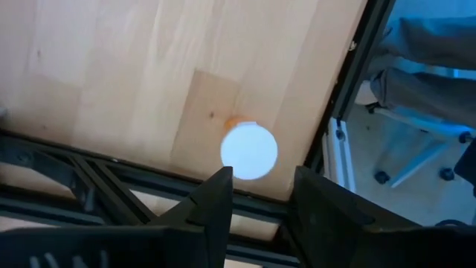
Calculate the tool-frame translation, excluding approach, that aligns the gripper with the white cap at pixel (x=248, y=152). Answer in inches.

The gripper should go 0.1 in to the left and 0.9 in down.

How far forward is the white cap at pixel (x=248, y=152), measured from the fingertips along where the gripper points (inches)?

3.1 in from the fingertips.

